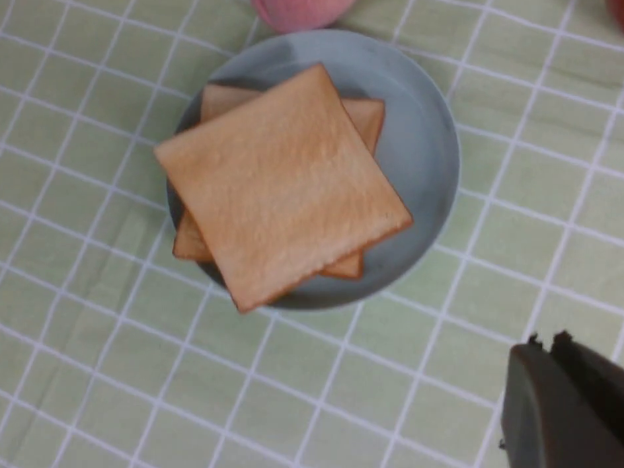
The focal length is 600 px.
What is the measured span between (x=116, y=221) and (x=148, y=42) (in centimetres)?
13.2

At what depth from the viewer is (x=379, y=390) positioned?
357mm

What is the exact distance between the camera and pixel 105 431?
38.4 cm

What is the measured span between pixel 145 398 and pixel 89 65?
243 millimetres

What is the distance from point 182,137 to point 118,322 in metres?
0.132

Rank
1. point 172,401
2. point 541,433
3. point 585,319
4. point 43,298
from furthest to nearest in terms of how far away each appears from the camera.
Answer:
1. point 43,298
2. point 172,401
3. point 585,319
4. point 541,433

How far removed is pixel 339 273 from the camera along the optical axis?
351 millimetres

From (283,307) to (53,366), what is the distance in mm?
166

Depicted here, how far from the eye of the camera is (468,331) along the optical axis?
1.158 ft

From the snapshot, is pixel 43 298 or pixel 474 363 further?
pixel 43 298

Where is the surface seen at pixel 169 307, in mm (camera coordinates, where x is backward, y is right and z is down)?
(-393, -94, 49)

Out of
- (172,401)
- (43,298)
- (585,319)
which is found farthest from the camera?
(43,298)

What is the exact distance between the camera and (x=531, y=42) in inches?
14.89

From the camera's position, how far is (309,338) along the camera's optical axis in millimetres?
371

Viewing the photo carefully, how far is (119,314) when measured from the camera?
0.399m

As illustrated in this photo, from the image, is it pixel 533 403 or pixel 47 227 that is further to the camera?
pixel 47 227

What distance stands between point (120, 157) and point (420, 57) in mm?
215

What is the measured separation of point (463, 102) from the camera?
38.0cm

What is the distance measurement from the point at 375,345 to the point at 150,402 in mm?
149

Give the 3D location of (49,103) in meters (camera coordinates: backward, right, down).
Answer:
(-0.442, -0.191, -0.095)

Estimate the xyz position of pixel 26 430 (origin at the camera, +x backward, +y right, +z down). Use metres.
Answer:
(-0.395, -0.188, 0.130)

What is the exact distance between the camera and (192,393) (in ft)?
1.242

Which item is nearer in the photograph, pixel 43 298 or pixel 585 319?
pixel 585 319
